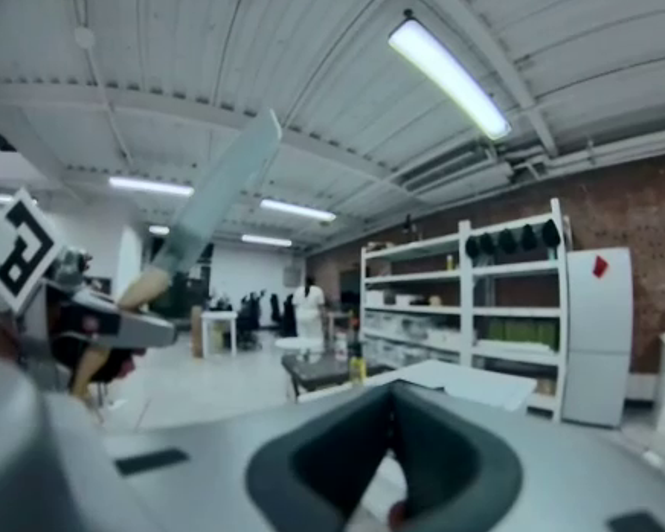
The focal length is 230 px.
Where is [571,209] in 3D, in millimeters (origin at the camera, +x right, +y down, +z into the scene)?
(2512, -662, 1601)

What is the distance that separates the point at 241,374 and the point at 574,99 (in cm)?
519.1

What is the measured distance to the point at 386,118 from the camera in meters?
2.047

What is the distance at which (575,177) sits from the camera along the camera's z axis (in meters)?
1.536

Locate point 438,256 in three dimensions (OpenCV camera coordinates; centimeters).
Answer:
(159.3, -15.0, 321.5)

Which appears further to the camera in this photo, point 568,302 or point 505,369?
point 505,369

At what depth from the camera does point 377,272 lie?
4.359 m

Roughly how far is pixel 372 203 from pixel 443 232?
5.155 feet

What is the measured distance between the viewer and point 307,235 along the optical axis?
6725 mm

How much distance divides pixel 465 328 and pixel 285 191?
3.575 m

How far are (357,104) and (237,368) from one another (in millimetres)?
4027

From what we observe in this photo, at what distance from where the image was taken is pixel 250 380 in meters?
3.108

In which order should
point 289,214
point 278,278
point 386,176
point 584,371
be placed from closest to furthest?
1. point 584,371
2. point 386,176
3. point 289,214
4. point 278,278

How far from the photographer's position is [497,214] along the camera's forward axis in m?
2.415

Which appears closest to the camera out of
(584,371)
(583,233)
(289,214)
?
(584,371)

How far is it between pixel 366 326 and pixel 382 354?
0.623 meters

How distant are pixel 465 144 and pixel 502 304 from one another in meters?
1.987

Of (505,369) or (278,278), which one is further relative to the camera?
(278,278)

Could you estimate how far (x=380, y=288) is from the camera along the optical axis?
13.876 feet

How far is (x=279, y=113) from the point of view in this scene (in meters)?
2.150

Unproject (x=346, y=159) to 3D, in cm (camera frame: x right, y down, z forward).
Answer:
(13.8, -129.7, 267.1)

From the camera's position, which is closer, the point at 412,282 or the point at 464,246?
the point at 464,246

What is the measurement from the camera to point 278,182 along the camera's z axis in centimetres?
370.9
